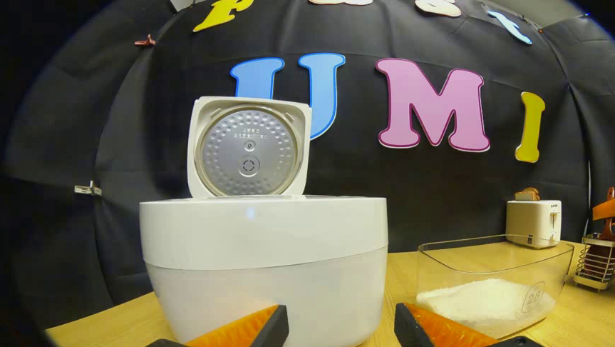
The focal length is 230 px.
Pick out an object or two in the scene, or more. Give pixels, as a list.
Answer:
- white rice cooker (261, 263)
- holder (598, 260)

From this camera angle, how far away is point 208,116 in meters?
0.380

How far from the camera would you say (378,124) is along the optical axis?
22.88 inches

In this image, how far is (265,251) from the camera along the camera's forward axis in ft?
0.454

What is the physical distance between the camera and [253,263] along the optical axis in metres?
0.135

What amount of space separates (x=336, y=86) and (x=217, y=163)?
15.35 inches

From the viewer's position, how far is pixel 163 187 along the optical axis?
0.652m

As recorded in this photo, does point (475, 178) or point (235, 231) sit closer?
point (235, 231)

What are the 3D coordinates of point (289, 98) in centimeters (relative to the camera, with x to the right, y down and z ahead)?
(-5.3, -23.3, 59.8)

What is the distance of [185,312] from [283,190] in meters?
0.317

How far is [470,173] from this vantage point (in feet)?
1.858

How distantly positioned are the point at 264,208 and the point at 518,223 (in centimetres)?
82.0

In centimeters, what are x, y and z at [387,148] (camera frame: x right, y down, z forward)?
(21.1, -8.0, 58.8)

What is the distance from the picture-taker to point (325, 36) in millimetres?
583

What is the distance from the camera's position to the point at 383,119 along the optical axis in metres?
0.577

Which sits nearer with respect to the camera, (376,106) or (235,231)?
(235,231)

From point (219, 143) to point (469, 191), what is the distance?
68.6 centimetres

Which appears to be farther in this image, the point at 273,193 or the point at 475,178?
the point at 475,178
